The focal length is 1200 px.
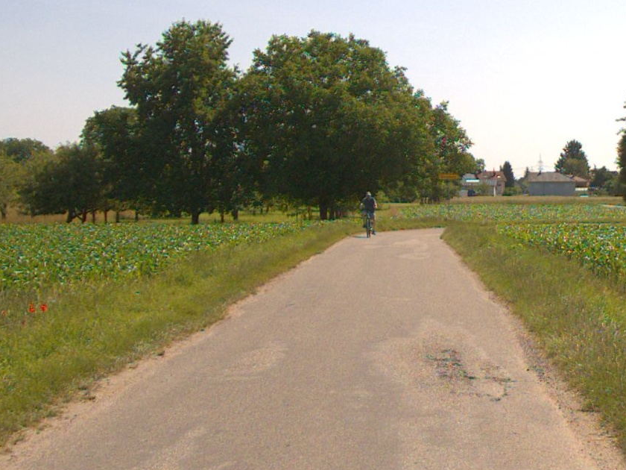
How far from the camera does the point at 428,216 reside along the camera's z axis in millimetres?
71828

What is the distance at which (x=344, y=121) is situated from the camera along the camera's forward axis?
251ft

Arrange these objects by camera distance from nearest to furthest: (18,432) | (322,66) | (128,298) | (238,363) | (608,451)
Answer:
1. (608,451)
2. (18,432)
3. (238,363)
4. (128,298)
5. (322,66)

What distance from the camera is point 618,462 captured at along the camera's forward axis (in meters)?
6.63

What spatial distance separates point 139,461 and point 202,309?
8.73m

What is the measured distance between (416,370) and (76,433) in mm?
3175

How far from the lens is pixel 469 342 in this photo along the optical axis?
39.7 feet

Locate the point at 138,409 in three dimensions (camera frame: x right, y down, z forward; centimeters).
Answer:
(-123, 118, 889)

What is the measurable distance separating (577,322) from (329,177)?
66612 millimetres

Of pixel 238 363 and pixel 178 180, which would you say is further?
pixel 178 180

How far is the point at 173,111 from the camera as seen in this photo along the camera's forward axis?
81691mm

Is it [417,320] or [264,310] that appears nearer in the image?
[417,320]

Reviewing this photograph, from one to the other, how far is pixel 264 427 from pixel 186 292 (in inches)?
419

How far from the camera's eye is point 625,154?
64779 millimetres

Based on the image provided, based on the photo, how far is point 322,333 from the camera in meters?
13.0

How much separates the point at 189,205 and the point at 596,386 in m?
73.1

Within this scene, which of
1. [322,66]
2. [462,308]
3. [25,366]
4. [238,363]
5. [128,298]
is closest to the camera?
[25,366]

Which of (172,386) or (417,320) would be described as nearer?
(172,386)

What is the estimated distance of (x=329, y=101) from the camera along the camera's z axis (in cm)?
7743

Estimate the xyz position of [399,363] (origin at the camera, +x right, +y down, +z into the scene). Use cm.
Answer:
(77, 109, 1078)

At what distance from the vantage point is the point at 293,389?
9434mm

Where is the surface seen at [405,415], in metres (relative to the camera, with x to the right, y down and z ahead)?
(0.63, 1.17, 8.20)

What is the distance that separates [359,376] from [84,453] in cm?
307
